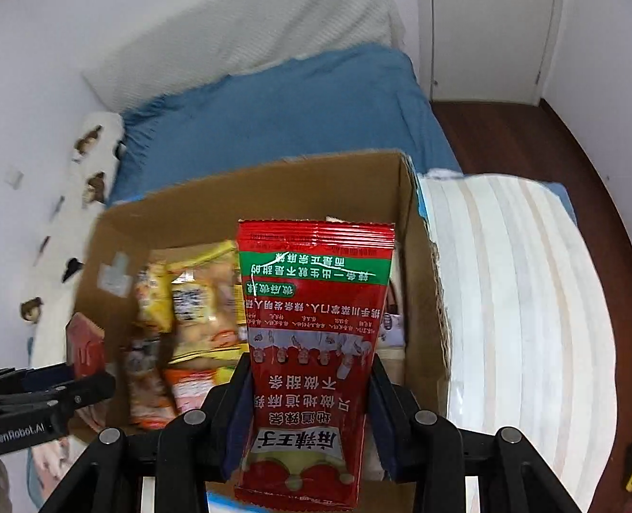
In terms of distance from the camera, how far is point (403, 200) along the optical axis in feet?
0.841

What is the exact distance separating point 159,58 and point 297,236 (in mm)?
1525

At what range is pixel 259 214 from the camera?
1.000 ft

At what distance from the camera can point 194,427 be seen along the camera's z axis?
6.6 centimetres

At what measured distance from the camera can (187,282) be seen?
30.5 cm

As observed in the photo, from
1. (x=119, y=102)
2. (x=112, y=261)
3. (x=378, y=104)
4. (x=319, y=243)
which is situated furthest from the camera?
(x=119, y=102)

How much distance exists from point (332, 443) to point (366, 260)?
0.067m

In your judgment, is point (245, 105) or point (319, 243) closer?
point (319, 243)

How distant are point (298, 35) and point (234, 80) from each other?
0.352 metres

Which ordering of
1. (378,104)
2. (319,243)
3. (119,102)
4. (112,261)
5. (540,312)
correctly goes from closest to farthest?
(319,243), (540,312), (112,261), (378,104), (119,102)

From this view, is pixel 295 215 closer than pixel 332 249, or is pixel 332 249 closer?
pixel 332 249

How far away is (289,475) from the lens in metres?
0.083

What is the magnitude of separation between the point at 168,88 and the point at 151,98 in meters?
0.113

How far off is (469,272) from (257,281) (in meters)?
0.255

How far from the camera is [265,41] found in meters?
1.050

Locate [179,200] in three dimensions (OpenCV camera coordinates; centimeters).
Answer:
(-14.2, -6.1, 28.2)

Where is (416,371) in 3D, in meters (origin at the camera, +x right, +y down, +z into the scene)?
(0.082, 0.092, 0.217)

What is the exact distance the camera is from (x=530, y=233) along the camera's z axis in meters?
0.276

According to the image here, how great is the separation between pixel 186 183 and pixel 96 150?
3.781ft

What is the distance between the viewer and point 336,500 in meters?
0.079

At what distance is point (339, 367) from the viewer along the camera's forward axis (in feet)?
0.312

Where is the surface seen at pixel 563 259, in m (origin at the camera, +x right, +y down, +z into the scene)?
(0.289, -0.004, 0.254)
